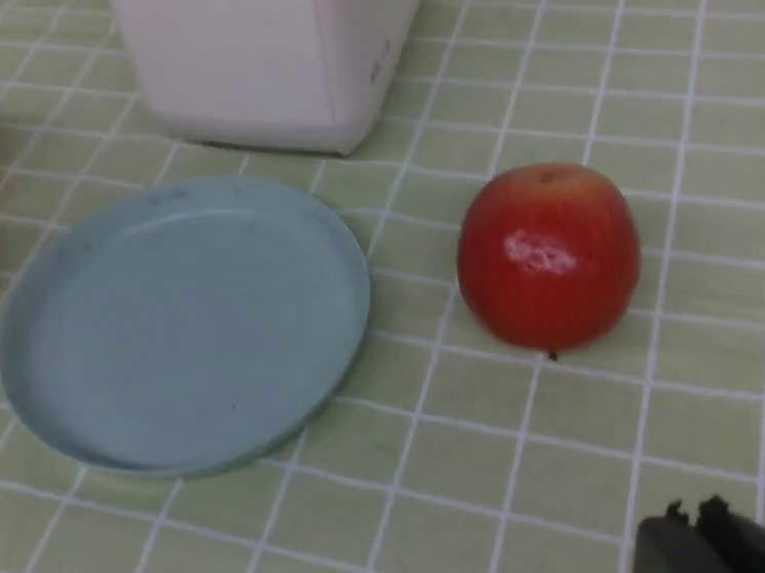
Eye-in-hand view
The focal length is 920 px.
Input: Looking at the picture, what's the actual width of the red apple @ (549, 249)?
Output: Probably around 7.6 centimetres.
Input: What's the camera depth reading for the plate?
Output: Approximately 47.1 centimetres.
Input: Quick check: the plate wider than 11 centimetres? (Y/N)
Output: Y
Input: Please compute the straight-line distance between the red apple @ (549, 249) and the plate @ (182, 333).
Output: Best guess: 19.2 centimetres.
